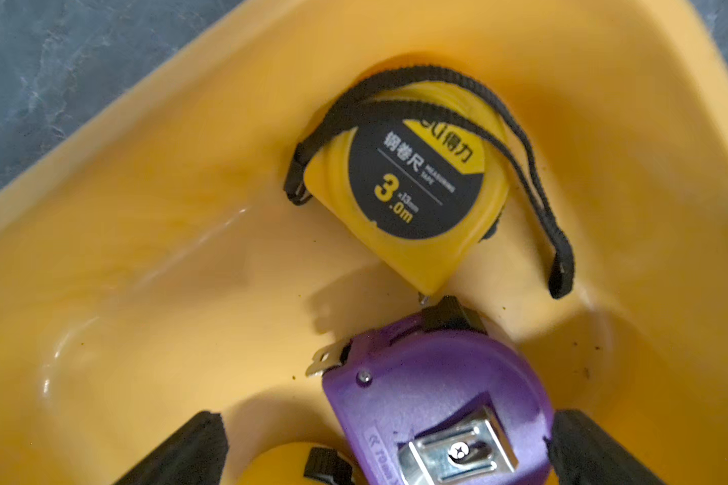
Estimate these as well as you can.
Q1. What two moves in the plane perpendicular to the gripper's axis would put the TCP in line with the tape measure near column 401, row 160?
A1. You'd move 6 mm right and 64 mm up.

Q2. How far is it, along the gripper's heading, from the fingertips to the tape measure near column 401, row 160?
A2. 33 mm from the fingertips.

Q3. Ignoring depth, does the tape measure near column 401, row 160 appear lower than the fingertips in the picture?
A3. No.

